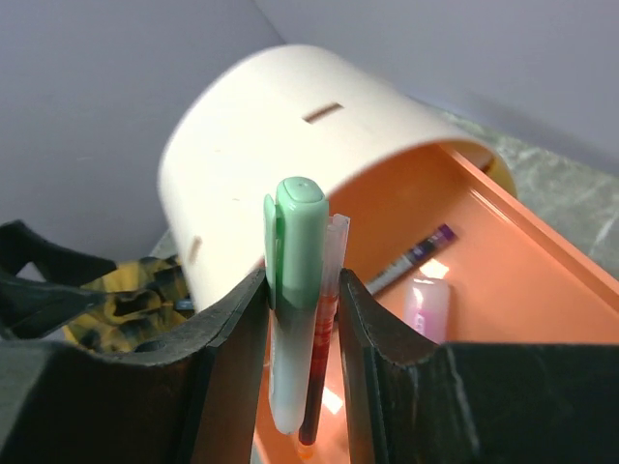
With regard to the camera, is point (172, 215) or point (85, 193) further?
point (85, 193)

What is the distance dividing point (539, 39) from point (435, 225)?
0.574 ft

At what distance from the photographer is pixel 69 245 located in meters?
0.658

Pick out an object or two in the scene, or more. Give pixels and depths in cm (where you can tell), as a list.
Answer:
- thin clear red pen (327, 290)
- mint-green highlighter (290, 222): 11.3 cm
- pale lilac marker (426, 309): 19.7 cm
- purple pen (418, 253): 21.7 cm
- orange drawer (513, 280): 19.3 cm

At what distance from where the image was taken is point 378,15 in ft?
1.327

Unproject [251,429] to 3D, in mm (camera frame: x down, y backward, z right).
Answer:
(53, -101, -17)

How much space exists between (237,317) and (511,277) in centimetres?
15.5

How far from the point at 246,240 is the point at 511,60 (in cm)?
27.6

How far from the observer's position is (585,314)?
17.2 centimetres

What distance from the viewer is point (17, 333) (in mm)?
357

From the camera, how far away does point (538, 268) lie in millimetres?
188

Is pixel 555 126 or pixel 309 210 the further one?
pixel 555 126

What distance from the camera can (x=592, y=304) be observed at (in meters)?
0.172

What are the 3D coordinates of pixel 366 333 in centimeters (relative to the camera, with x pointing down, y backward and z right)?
(2.3, -8.4, 1.1)

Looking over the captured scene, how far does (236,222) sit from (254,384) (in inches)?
4.73

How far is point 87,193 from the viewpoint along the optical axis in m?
0.634

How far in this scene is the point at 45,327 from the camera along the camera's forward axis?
0.368 meters

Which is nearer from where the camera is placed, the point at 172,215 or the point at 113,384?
the point at 113,384
